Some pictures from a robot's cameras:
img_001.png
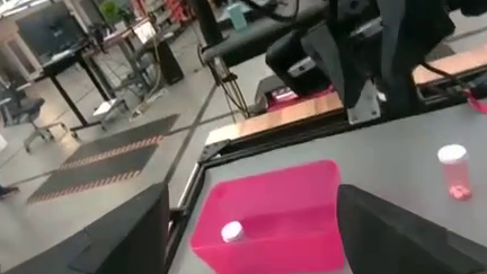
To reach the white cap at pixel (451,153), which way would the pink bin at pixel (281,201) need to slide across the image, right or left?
Right.
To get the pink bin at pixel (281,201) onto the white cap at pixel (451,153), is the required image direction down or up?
Up.
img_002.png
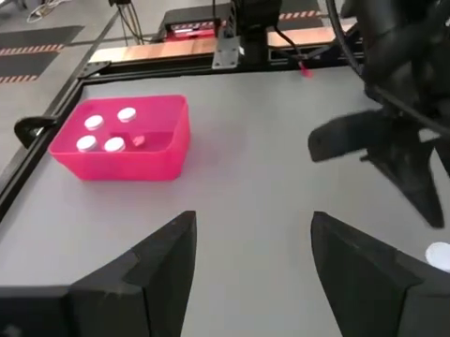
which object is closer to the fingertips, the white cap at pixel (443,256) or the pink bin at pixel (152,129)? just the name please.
The white cap.
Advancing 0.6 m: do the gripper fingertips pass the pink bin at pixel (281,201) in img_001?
Yes.
